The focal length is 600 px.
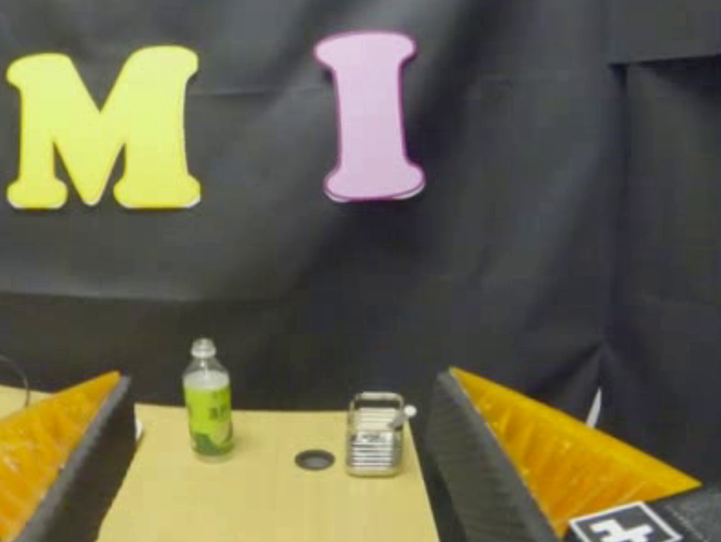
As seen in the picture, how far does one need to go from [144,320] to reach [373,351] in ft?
1.349

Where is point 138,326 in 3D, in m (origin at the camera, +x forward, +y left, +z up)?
(0.992, 0.386, -0.122)

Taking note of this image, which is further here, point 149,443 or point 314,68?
point 314,68

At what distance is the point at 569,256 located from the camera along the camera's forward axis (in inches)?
40.25

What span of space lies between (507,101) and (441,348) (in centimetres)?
50.5

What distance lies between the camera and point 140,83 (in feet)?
2.937

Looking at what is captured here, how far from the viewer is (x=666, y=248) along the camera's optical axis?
0.896 meters

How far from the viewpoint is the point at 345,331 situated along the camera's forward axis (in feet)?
3.425

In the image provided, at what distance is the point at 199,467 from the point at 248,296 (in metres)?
0.353

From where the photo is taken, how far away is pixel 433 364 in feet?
3.541

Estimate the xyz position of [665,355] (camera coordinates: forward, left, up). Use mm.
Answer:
(916, -523, -187)

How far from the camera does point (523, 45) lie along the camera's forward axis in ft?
3.016

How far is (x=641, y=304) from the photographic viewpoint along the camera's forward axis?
0.972m

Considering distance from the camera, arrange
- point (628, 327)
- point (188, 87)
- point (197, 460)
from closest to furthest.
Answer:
point (197, 460) → point (188, 87) → point (628, 327)

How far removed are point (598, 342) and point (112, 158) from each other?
97.6 centimetres

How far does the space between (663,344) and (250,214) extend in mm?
755

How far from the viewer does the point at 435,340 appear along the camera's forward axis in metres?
1.066

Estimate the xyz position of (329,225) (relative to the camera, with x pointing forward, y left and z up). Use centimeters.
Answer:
(97.8, 5.1, 8.6)

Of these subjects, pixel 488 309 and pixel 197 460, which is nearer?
pixel 197 460

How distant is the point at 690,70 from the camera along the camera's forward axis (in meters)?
0.769

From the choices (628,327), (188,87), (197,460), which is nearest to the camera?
(197,460)

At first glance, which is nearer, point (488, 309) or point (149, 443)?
point (149, 443)

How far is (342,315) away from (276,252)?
6.82 inches
